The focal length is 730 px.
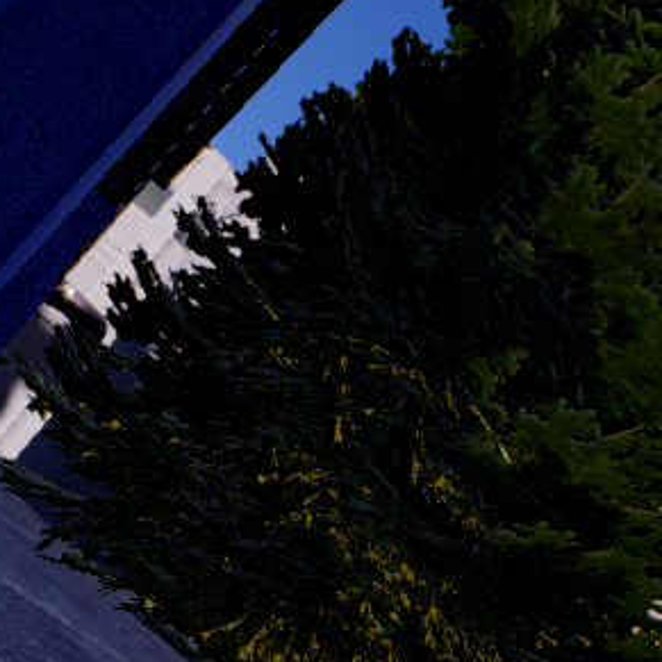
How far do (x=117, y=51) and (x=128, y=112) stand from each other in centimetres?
20

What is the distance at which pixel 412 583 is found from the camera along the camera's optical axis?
20.0ft

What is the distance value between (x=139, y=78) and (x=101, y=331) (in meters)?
27.2

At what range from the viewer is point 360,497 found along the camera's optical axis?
5.93 m

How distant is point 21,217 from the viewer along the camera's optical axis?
8.35 ft

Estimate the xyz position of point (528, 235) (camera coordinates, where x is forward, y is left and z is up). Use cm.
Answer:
(699, -186, 84)

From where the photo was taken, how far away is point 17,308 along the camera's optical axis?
38.6 ft

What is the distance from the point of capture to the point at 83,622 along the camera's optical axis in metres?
7.45

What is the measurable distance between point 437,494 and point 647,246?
2.85 m

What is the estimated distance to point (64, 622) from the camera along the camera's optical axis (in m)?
6.86

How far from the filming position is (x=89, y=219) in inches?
488

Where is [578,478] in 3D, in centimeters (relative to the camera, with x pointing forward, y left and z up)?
(503, -175, -107)

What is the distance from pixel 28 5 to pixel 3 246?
810mm

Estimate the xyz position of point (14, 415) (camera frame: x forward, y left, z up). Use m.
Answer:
(27.46, 11.97, -3.36)

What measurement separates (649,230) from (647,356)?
103 centimetres

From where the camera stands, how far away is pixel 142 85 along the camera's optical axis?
277 centimetres

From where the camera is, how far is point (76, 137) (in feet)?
8.69

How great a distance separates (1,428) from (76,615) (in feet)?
71.8
